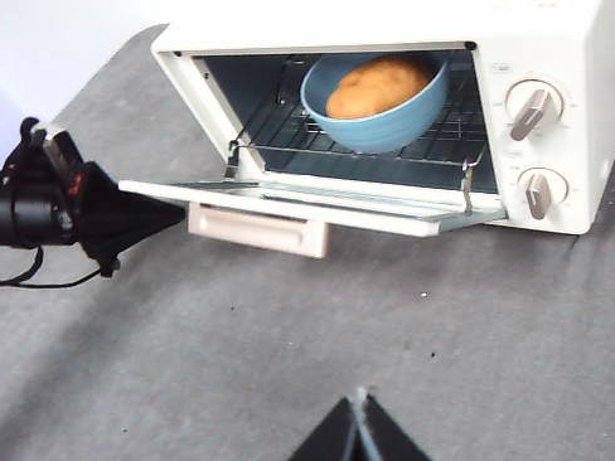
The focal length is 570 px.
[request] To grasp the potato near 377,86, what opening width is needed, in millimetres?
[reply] 42 mm.
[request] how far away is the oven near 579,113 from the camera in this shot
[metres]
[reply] 0.364 m.
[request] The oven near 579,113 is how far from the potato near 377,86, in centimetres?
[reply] 15.1 cm.
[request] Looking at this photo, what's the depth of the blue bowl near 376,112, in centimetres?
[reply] 43.4 cm.
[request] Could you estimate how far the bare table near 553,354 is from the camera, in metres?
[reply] 0.434 m.
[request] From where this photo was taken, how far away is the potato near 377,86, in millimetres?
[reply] 433 mm.
